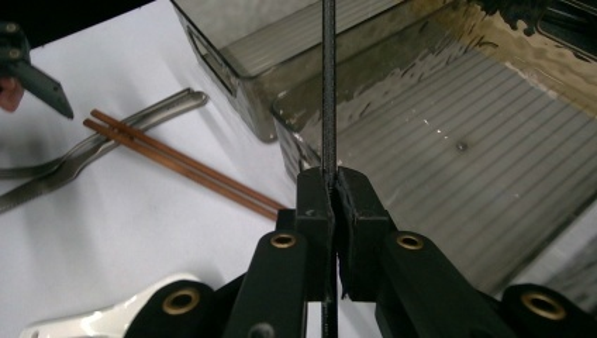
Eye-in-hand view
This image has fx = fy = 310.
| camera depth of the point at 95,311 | 21 centimetres |
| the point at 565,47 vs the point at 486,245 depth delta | 6 centimetres |
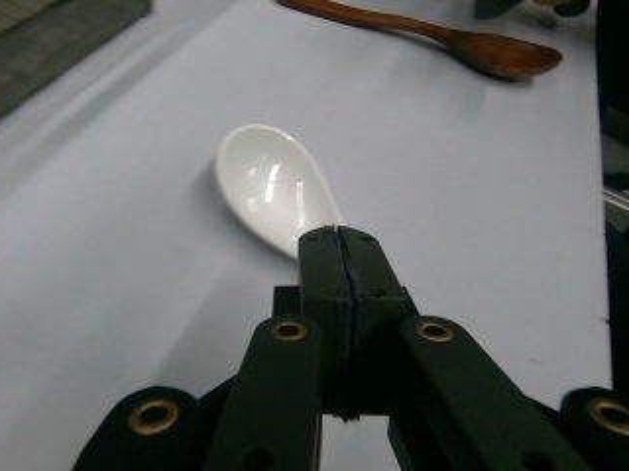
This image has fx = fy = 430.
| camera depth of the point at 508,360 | 17 centimetres |
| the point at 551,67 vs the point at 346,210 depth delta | 8 centimetres |
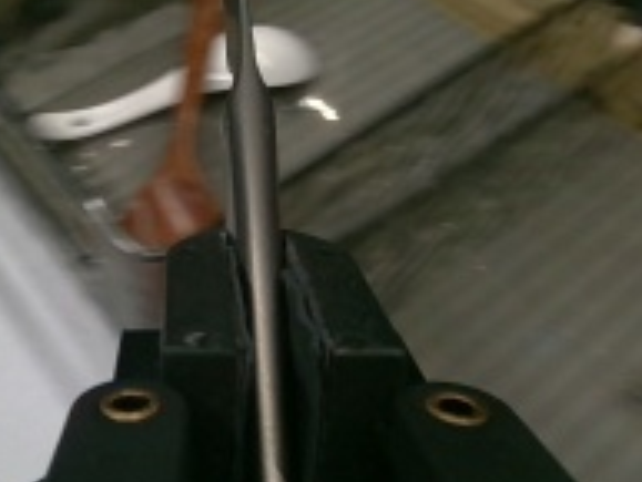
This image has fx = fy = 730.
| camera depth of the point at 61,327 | 25 centimetres |
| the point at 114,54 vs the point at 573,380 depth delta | 7 centimetres |
